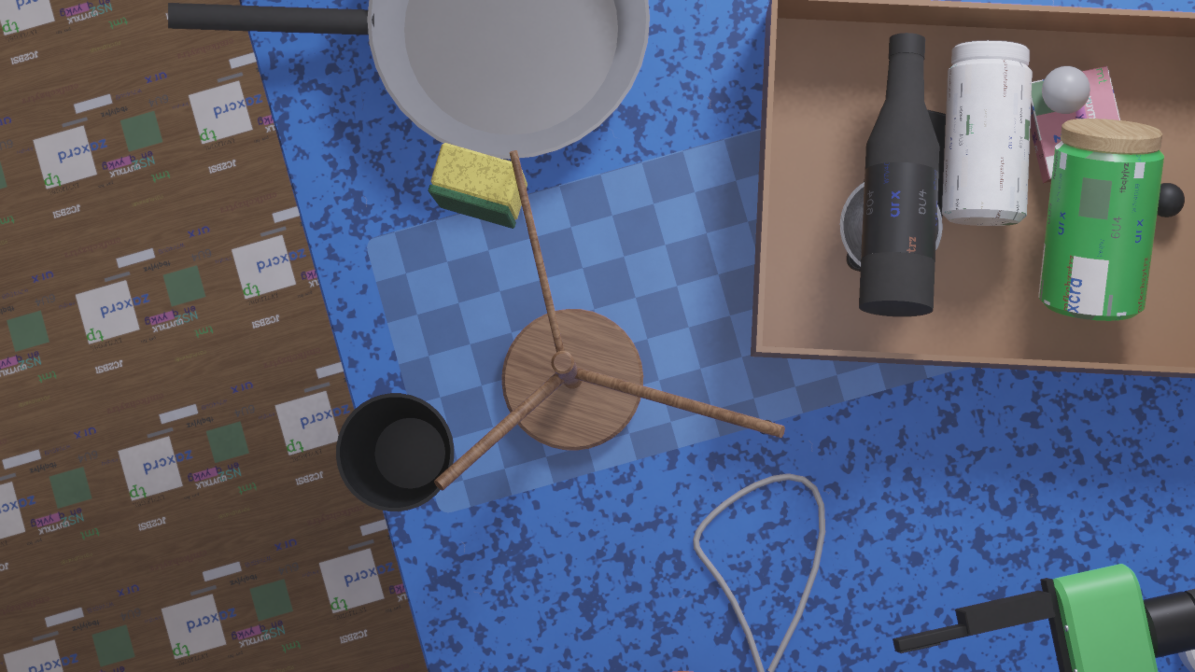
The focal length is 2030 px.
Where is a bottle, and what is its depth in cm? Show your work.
Location: (901, 192)
Opposite edges: (895, 315), (907, 33)
Size in the image = √((907 - 895)² + (315 - 33)²) = 282 px
Actual size ≈ 23.7 cm
Depth = focal length × actual size / size in the image = 2030 × 23.7 / 282 = 170.6 cm
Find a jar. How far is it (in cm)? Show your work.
Location: (987, 133)
Opposite edges: (983, 225), (990, 41)
Size in the image = √((990 - 983)² + (225 - 41)²) = 184 px
Actual size ≈ 15.4 cm
Depth = focal length × actual size / size in the image = 2030 × 15.4 / 184 = 169.9 cm
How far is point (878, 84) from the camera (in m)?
1.757
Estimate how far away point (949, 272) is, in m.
1.746
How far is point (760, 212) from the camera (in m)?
1.706
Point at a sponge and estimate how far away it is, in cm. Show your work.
Location: (475, 186)
Opposite edges: (433, 172), (519, 197)
Size in the image = √((519 - 433)² + (197 - 172)²) = 90 px
Actual size ≈ 6.3 cm
Depth = focal length × actual size / size in the image = 2030 × 6.3 / 90 = 142.1 cm
